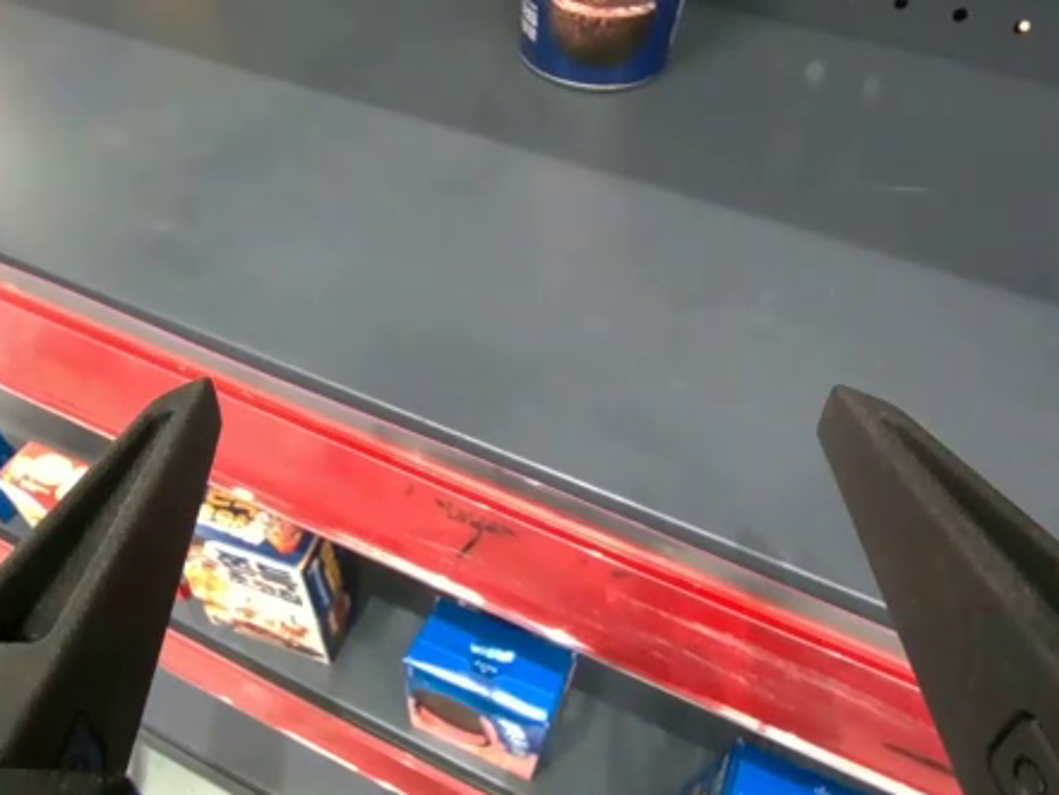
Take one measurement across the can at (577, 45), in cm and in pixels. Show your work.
True size: about 6.9 cm
Edges: (522, 45), (668, 45)
Size in the image = 668 - 522 = 146 px
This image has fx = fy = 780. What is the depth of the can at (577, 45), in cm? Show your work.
Distance from the camera = focal length * true size / size in the image = 780 * 6.9 / 146 = 36.9 cm
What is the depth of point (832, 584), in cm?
22.5
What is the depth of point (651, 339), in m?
0.278
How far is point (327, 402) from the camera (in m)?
0.260
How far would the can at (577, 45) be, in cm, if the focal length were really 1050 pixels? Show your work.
Distance from the camera = focal length * true size / size in the image = 1050 * 6.9 / 146 = 49.6 cm
